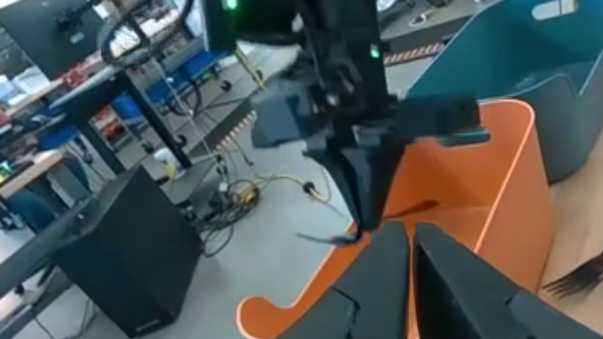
Relative to the camera, pixel (188, 155) sits at a depth of 13.0 feet.
distance from pixel (270, 241) to pixel (116, 198) is roughly 2.4 feet
Comparing pixel (445, 166) with pixel (210, 161), the nearer to the camera is pixel (445, 166).
Along the camera's viewing axis, pixel (526, 328) is 0.2 feet out.
